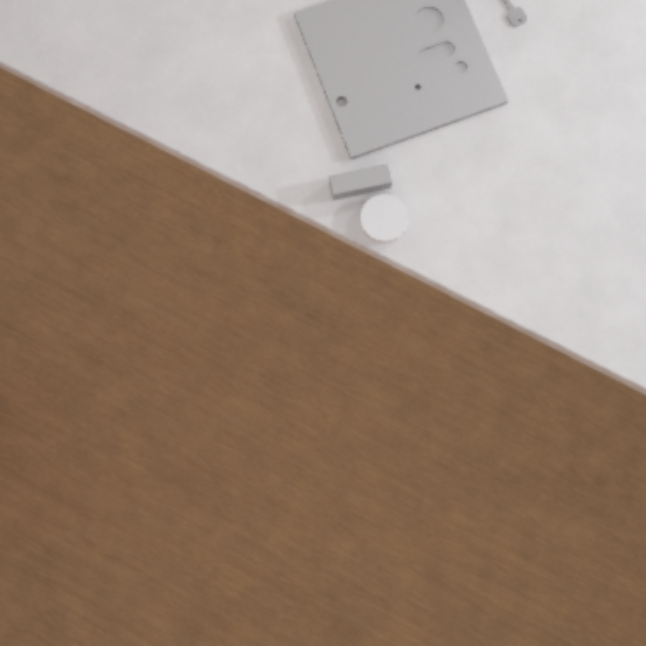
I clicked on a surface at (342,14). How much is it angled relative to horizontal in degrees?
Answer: Around 0°
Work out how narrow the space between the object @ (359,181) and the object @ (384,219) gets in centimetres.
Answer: Around 0.8 centimeters
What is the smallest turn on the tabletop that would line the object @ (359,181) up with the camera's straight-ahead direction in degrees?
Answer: Around 83°
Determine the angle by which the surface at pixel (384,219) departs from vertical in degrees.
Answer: Around 90°
